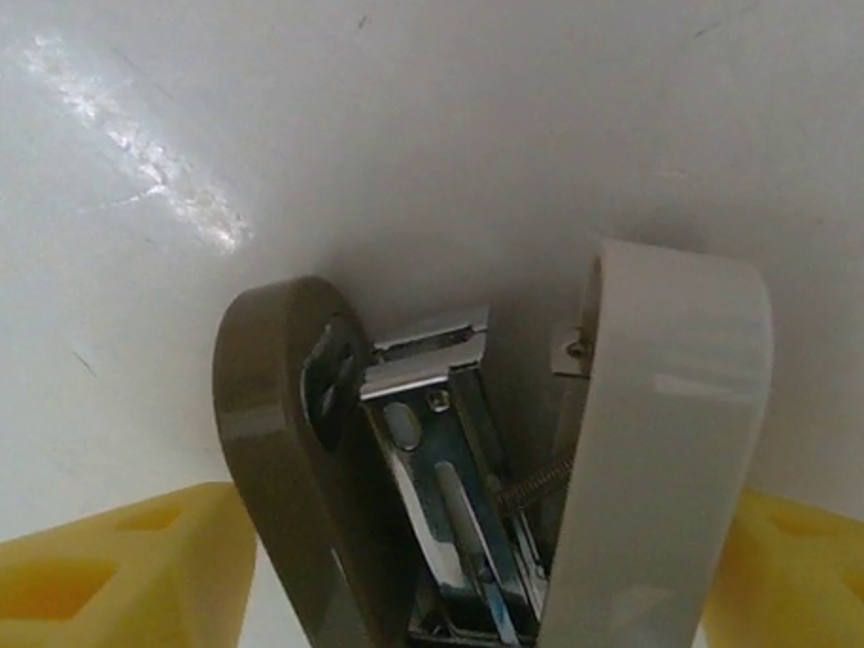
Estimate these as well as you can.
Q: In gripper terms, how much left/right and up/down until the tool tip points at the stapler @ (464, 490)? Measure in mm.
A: left by 1, up by 19
